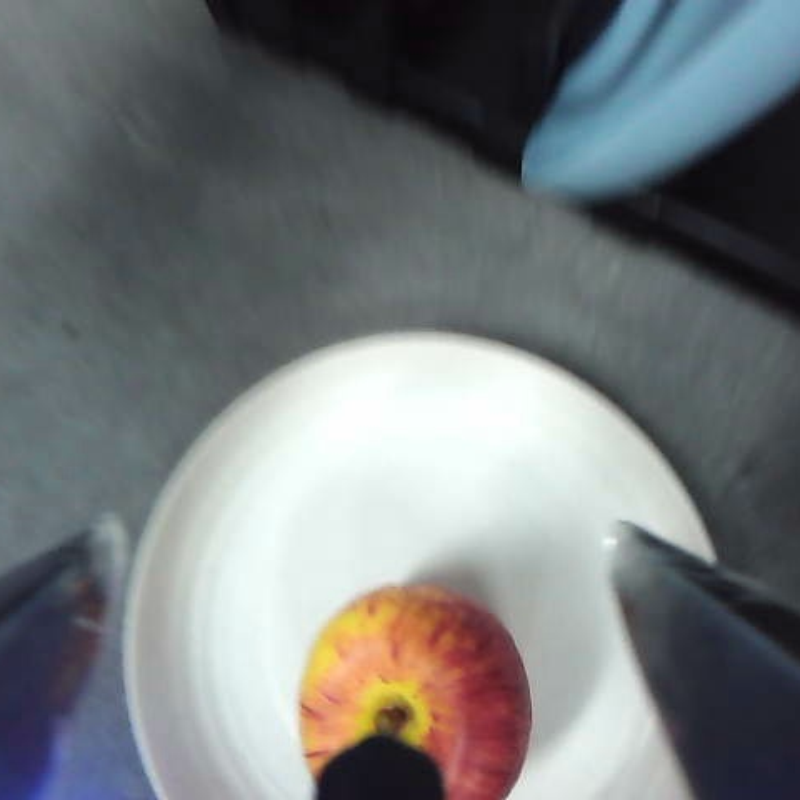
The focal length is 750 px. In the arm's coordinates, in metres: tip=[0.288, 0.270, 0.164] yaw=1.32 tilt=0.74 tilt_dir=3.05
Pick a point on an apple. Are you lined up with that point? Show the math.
Apple: pixel (415, 665)
Where the gripper would land if lowered straight down: (407, 594)
Error right in the image ~ 0.003 m
Error up in the image ~ -0.019 m
Image right, in the arm's axes = (cos(yaw), sin(yaw)) = (cos(1.32), sin(1.32)) = (0.248, 0.969)
Image up, in the arm's axes = (-sin(yaw), cos(yaw)) = (-0.969, 0.248)
Move = error right * image right + error up * image up = 0.003 * (0.248, 0.969) + (-0.019) * (-0.969, 0.248) = (0.019, -0.002) m
Target = tip + move = (0.288, 0.270) + (0.019, -0.002) = (0.307, 0.268) m
Distance to move = sqrt(0.019**2 + (-0.002)**2) = 0.019 m
Lined up (within 0.02 m)? 0.019 < 0.02, so yes
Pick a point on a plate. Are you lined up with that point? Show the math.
Plate: pixel (449, 459)
Where the gripper would land if lowered straight down: (407, 594)
Error right in the image ~ 0.012 m
Error up in the image ~ 0.056 m
Image right, in the arm's axes = (cos(yaw), sin(yaw)) = (cos(1.32), sin(1.32)) = (0.248, 0.969)
Image up, in the arm's axes = (-sin(yaw), cos(yaw)) = (-0.969, 0.248)
Move = error right * image right + error up * image up = 0.012 * (0.248, 0.969) + 0.056 * (-0.969, 0.248) = (-0.051, 0.026) m
Target = tip + move = (0.288, 0.270) + (-0.051, 0.026) = (0.237, 0.296) m
Distance to move = sqrt((-0.051)**2 + 0.026**2) = 0.057 m
Lined up (within 0.02 m)? 0.057 >= 0.02, so no
